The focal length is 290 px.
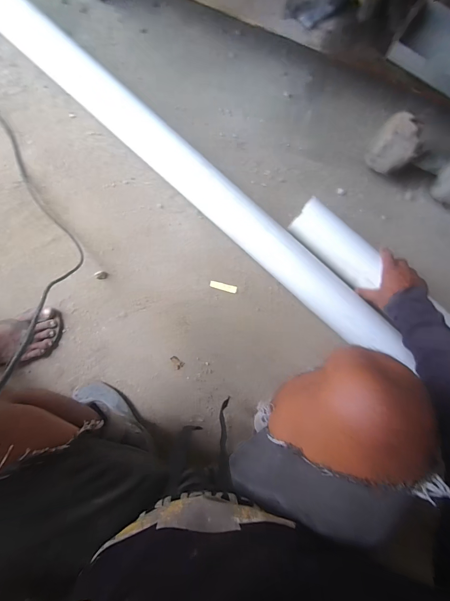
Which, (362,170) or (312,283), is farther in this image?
(362,170)

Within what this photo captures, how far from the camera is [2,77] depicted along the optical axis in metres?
0.650

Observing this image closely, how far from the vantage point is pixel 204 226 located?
669 millimetres

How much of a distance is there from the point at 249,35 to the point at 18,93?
1.846ft

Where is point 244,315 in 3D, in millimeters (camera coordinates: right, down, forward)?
(47, 34, 686)

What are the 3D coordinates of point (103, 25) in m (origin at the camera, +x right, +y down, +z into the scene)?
(-0.290, -0.658, 0.656)

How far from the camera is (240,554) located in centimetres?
24.2

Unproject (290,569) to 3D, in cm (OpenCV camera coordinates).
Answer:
(4.9, 20.1, 22.8)

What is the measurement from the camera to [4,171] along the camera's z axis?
665 millimetres

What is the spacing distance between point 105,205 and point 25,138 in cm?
25.4

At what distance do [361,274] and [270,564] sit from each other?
0.509 metres

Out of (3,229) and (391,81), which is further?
(3,229)

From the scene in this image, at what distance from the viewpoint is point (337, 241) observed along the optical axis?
0.593 metres

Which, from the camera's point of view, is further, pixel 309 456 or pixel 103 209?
pixel 103 209

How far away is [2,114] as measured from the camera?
657 mm

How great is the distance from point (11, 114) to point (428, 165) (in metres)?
0.955

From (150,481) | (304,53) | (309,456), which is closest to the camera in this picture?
(309,456)

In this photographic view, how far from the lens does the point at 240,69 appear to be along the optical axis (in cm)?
65.5

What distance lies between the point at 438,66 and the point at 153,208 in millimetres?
652

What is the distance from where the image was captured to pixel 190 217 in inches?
26.47

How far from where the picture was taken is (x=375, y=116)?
65.6cm

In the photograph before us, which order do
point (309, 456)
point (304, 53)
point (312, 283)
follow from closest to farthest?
1. point (309, 456)
2. point (312, 283)
3. point (304, 53)

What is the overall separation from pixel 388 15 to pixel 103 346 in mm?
929
